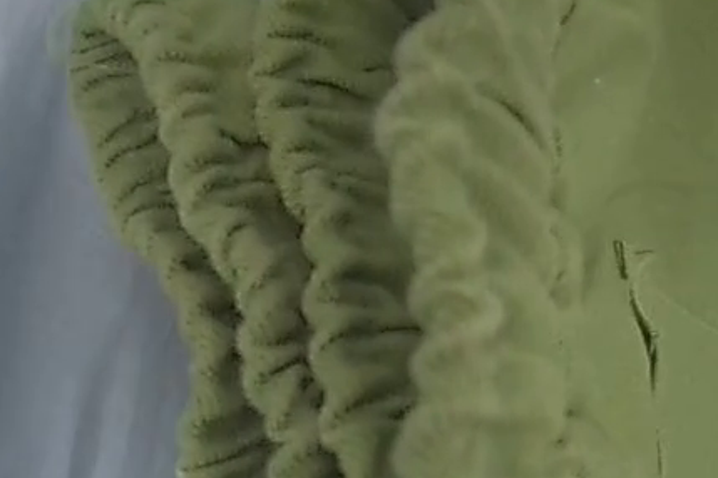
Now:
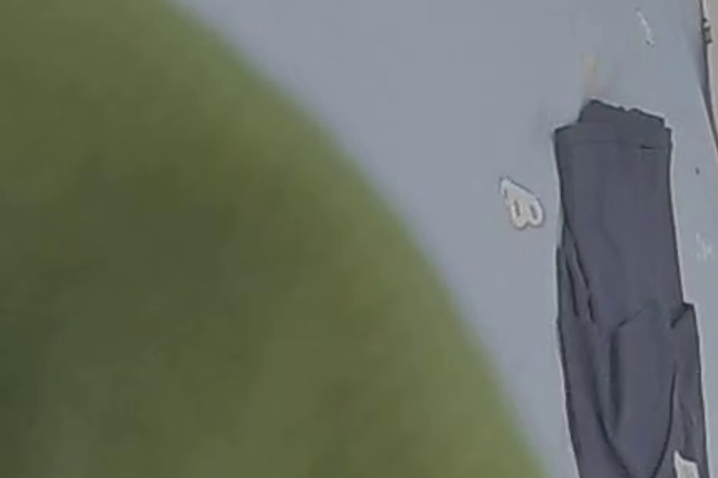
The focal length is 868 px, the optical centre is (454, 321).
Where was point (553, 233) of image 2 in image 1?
out of view
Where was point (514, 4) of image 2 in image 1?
out of view
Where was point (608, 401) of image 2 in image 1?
out of view
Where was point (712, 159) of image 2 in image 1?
out of view
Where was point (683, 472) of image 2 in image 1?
out of view
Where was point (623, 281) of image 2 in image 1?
out of view
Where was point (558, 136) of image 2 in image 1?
out of view
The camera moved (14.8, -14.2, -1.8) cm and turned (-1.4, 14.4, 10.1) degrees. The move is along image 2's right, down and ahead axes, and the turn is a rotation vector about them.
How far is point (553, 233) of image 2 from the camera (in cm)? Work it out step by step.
Same point in image 1: out of view, so can't triangulate
Estimated depth: about 63.5 cm
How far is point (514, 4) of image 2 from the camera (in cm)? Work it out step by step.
Same point in image 1: out of view, so can't triangulate
Estimated depth: about 65.2 cm
